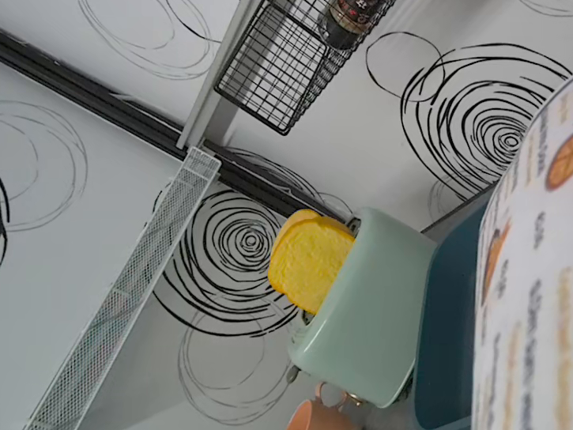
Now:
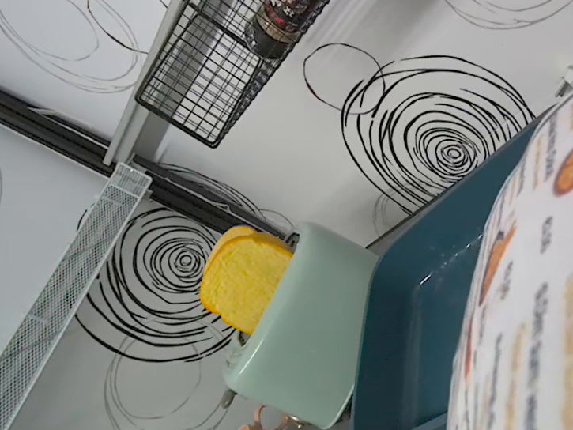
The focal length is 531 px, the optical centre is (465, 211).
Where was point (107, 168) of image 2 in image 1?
[180, 152]
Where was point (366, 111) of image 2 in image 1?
[425, 99]
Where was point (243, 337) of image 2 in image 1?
[306, 316]
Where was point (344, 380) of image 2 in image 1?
[403, 361]
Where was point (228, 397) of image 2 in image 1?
[292, 373]
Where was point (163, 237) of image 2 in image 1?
[230, 218]
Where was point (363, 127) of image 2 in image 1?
[421, 115]
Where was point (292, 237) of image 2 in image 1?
[353, 221]
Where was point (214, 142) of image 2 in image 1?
[285, 130]
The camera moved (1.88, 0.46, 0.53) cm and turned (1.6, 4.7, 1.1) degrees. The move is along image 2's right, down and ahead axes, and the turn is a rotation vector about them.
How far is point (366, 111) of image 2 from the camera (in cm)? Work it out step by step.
Same point in image 1: (425, 99)
Lens distortion: small, but non-square pixels can throw off triangulation
Depth ≈ 78.9 cm
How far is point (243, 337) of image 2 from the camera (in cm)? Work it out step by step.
Same point in image 1: (306, 316)
Lens distortion: small, but non-square pixels can throw off triangulation
Depth ≈ 71.1 cm
